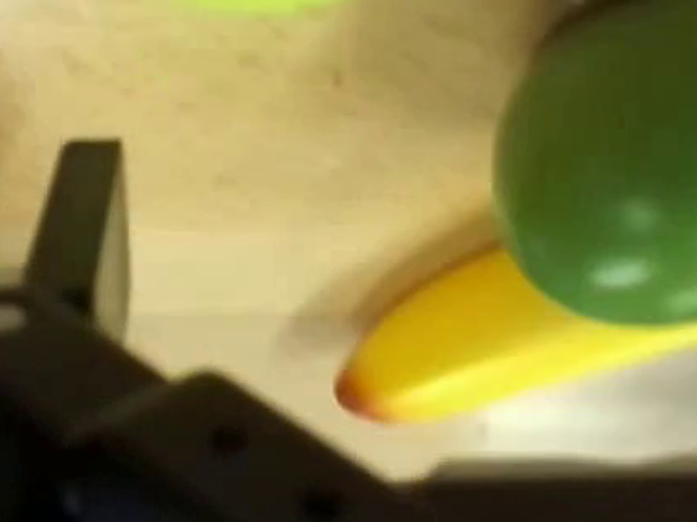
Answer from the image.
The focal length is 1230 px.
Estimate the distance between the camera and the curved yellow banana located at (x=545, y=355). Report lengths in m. 0.297
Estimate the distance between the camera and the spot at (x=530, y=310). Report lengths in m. 0.294
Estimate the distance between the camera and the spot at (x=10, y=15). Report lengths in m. 0.230
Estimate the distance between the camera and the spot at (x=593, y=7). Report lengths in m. 0.245
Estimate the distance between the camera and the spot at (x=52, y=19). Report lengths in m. 0.232
